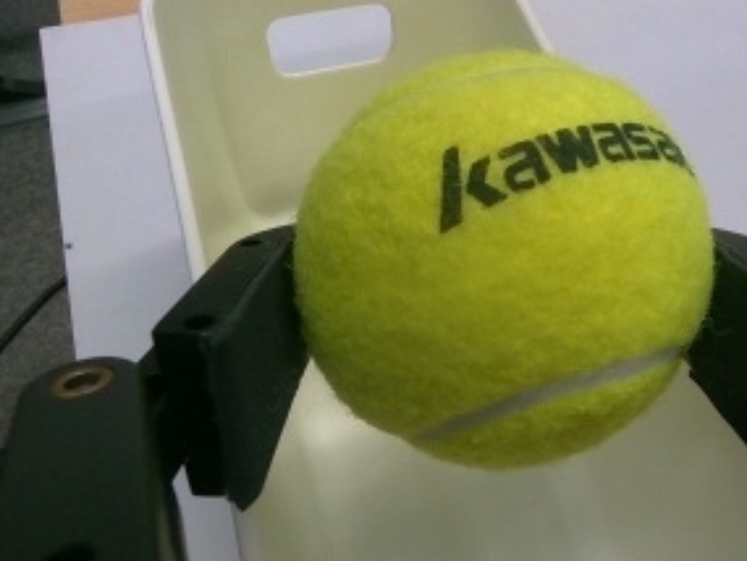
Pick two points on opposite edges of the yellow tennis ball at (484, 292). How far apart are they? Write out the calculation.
Physical size ≈ 6.3 cm
Opposite edges: (412, 444), (591, 71)
Size in the image = √((591 − 412)² + (444 − 71)²) = 414 px
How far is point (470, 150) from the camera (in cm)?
7.6
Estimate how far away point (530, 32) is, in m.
0.149
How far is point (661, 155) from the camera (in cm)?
8.1
